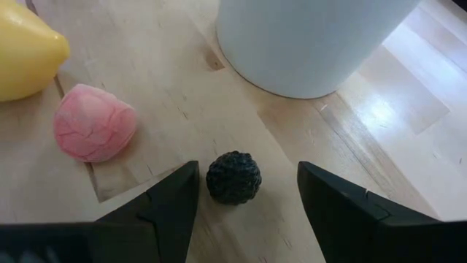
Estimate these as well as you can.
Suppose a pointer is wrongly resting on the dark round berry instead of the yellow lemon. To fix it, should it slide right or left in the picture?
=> Left.
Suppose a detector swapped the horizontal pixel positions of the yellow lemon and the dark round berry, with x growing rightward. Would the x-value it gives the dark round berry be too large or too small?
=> Too small.
